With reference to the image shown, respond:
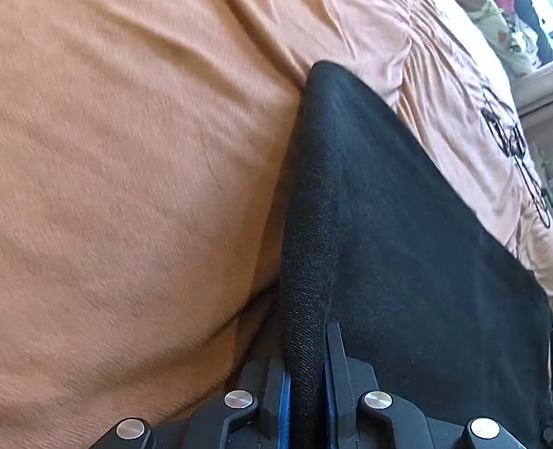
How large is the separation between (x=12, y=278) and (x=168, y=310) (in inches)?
2.77

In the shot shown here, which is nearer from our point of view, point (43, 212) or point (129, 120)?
point (43, 212)

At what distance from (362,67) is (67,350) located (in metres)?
0.366

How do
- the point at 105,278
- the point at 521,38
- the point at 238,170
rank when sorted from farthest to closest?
the point at 521,38 → the point at 238,170 → the point at 105,278

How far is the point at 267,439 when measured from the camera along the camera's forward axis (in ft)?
0.215

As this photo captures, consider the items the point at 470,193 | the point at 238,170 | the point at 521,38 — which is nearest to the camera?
the point at 238,170

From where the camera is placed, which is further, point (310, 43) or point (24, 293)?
point (310, 43)

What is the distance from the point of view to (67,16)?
153 millimetres

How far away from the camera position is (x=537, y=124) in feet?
4.412

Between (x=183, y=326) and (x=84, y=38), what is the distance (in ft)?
0.546

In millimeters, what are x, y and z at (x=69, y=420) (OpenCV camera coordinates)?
(-81, 73, 101)

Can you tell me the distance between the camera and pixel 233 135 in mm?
203

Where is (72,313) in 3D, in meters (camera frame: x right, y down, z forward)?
(-0.082, 0.034, 0.119)

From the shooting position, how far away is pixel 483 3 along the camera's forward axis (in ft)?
3.727

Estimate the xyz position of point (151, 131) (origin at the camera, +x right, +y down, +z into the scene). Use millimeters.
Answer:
(-65, -48, 169)

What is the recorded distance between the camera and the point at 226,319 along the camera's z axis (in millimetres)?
161

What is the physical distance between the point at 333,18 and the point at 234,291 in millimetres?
333

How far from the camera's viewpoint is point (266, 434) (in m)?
0.067

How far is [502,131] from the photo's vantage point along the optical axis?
0.682 metres

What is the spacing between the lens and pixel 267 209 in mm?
199

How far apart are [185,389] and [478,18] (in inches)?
68.81

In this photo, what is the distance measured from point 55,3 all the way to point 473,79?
816mm

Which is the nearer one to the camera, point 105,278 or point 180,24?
point 105,278
